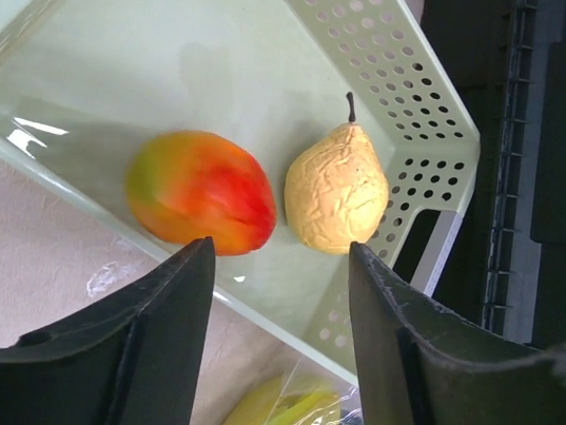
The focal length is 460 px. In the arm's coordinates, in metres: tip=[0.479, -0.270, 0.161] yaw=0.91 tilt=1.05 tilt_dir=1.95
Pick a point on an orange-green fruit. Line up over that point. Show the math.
Orange-green fruit: at (199, 192)
Spot straight below the gripper: (174, 227)
Offset right in the image ≈ 0.007 m
Offset up in the image ≈ 0.016 m
Image right, in the arm's axes = (cos(yaw), sin(yaw)) = (cos(0.91), sin(0.91)) = (0.614, 0.790)
Image up, in the arm's axes = (-sin(yaw), cos(yaw)) = (-0.790, 0.614)
Move = offset right × image right + offset up × image up = 0.007 × (0.614, 0.790) + 0.016 × (-0.790, 0.614) = (-0.008, 0.015) m
Target = tip + move = (0.479, -0.270) + (-0.008, 0.015) = (0.471, -0.255) m
Length of the move = √((-0.008)² + 0.015²) = 0.017 m
Lined up before moving (within 0.02 m)? 0.017 < 0.02, so yes
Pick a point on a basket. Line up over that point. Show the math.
Basket: at (161, 24)
Spot straight below the gripper: (174, 227)
Offset right in the image ≈ 0.019 m (measured in the arm's xy plane; from this camera angle, the point appears left of the landing spot)
Offset up in the image ≈ 0.110 m
Image right, in the arm's axes = (cos(yaw), sin(yaw)) = (cos(0.91), sin(0.91)) = (0.614, 0.790)
Image up, in the arm's axes = (-sin(yaw), cos(yaw)) = (-0.790, 0.614)
Move = offset right × image right + offset up × image up = 0.019 × (0.614, 0.790) + 0.110 × (-0.790, 0.614) = (-0.075, 0.083) m
Target = tip + move = (0.479, -0.270) + (-0.075, 0.083) = (0.404, -0.187) m
Length of the move = √((-0.075)² + 0.083²) = 0.112 m
Lined up before moving (within 0.02 m)? 0.112 ≥ 0.02, so no
